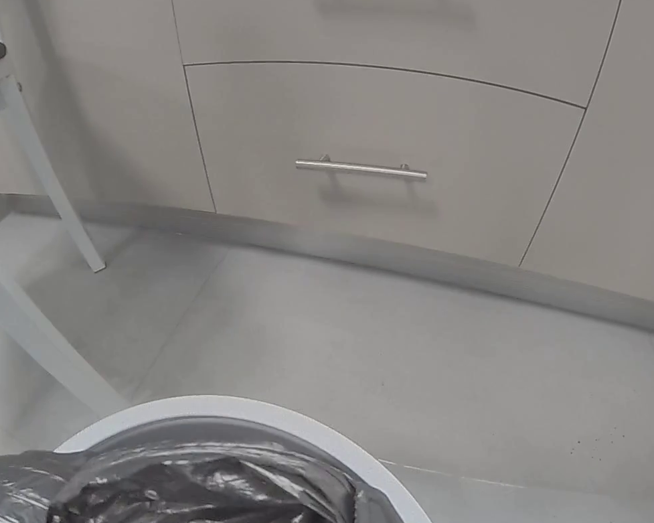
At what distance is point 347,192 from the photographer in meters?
0.44

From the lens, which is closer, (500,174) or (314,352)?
(500,174)

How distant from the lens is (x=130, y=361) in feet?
1.52

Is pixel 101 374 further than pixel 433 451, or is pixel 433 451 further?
pixel 101 374

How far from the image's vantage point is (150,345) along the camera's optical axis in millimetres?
485

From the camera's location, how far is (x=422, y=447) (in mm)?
366

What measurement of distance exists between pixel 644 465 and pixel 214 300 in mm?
694

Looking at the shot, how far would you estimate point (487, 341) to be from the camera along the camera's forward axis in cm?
47.8

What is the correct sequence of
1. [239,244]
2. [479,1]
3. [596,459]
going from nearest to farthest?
[479,1] → [596,459] → [239,244]

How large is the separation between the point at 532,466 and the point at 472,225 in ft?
1.02

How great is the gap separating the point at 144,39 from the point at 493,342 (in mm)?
628

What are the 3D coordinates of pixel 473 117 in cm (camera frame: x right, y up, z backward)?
(15.1, 15.3, -33.6)

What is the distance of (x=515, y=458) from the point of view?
345 millimetres

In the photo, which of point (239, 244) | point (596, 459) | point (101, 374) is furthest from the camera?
point (239, 244)

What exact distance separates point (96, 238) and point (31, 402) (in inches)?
15.48

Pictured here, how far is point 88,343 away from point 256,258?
1.060ft

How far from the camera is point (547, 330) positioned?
1.604ft

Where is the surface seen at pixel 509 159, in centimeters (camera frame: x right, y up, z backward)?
(19.8, 11.6, -35.0)

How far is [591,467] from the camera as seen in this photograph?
321mm

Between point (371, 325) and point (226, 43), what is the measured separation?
0.41 metres

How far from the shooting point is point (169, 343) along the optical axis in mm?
488

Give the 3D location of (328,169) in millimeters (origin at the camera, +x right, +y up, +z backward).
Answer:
(1, 107, -404)
